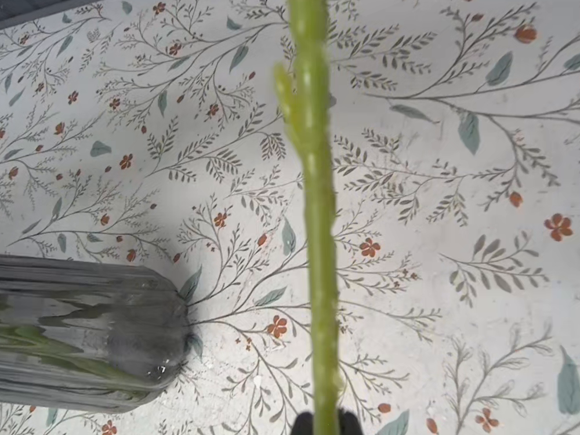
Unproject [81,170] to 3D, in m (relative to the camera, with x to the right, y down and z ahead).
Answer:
(-0.226, -0.048, 0.457)

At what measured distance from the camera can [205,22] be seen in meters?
0.455

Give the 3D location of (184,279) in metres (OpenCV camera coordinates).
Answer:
(-0.090, 0.050, 0.354)

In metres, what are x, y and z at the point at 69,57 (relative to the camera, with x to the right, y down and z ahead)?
(-0.283, -0.195, 0.541)

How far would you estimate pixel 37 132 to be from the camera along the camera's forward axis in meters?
0.514

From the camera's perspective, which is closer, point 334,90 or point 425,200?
point 425,200

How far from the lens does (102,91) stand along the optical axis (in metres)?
0.489

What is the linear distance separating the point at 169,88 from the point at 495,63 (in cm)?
33.1

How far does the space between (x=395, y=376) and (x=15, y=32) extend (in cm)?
68.9

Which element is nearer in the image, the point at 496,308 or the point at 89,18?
the point at 496,308

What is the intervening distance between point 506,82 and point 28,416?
48.7 centimetres

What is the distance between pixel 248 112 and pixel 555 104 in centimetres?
26.3

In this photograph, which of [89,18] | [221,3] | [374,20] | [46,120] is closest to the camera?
[374,20]

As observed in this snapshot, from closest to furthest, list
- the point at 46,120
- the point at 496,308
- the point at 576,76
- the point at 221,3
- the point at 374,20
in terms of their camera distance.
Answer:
the point at 496,308
the point at 576,76
the point at 374,20
the point at 221,3
the point at 46,120

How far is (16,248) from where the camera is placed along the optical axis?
459mm

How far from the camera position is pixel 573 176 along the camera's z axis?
247 mm

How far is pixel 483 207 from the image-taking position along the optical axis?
266 mm

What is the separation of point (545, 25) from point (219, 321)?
34.2 centimetres

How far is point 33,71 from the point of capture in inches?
22.19

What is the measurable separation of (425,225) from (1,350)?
0.262 metres

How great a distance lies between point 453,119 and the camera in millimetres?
295

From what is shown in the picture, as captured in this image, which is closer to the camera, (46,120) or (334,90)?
(334,90)

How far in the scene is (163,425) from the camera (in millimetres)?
318
